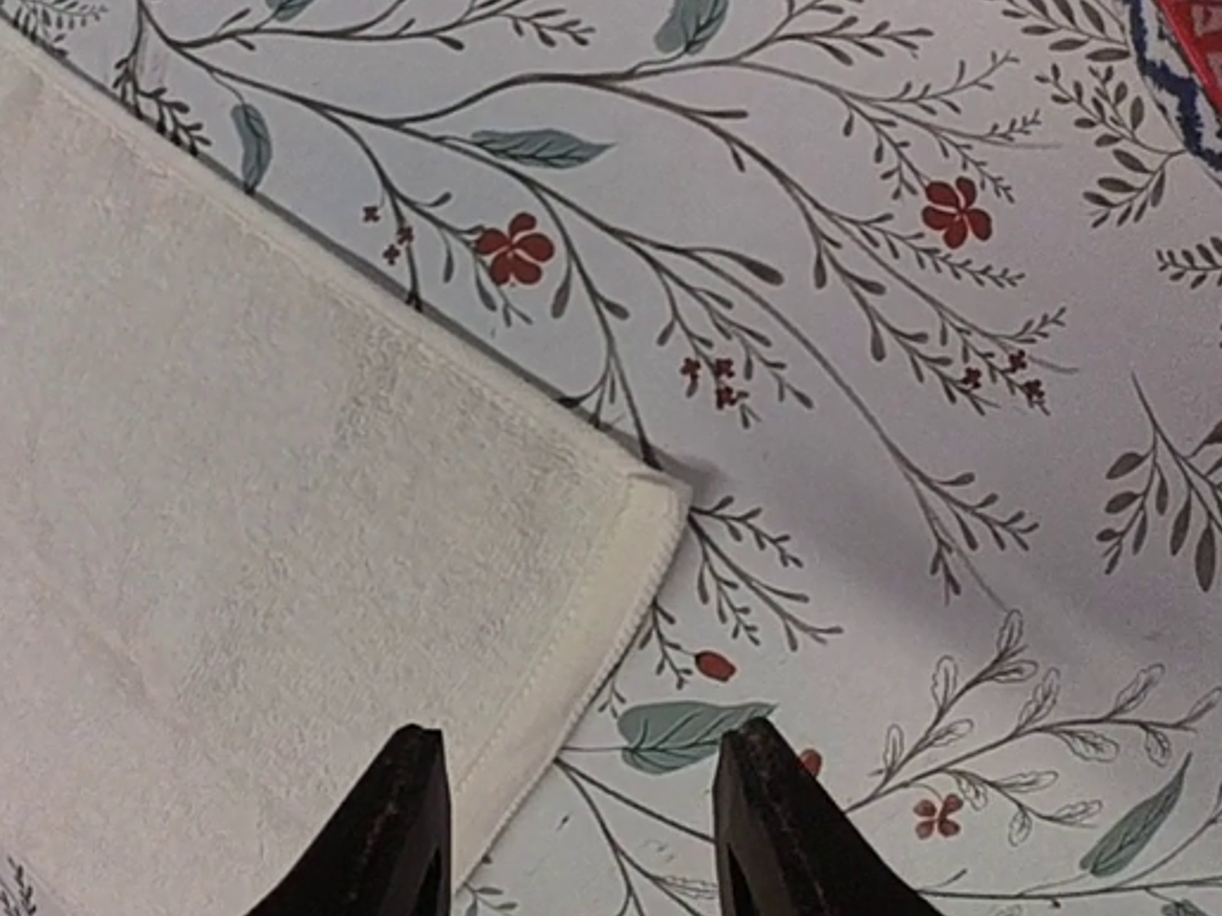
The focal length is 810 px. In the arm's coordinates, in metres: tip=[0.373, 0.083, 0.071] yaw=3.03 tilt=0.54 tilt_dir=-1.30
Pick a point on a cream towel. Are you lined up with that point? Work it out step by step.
Cream towel: at (174, 520)
Spot straight below the gripper: (646, 624)
Offset right in the image ≈ -0.117 m
Offset up in the image ≈ 0.015 m
Image right, in the arm's axes = (cos(yaw), sin(yaw)) = (cos(3.03), sin(3.03)) = (-0.994, 0.111)
Image up, in the arm's axes = (-sin(yaw), cos(yaw)) = (-0.111, -0.994)
Move = offset right × image right + offset up × image up = -0.117 × (-0.994, 0.111) + 0.015 × (-0.111, -0.994) = (0.115, -0.028) m
New position = tip + move = (0.373, 0.083) + (0.115, -0.028) = (0.488, 0.055) m
Length of the move = √(0.115² + (-0.028)²) = 0.118 m
Lined up (within 0.02 m)? 0.118 ≥ 0.02, so no
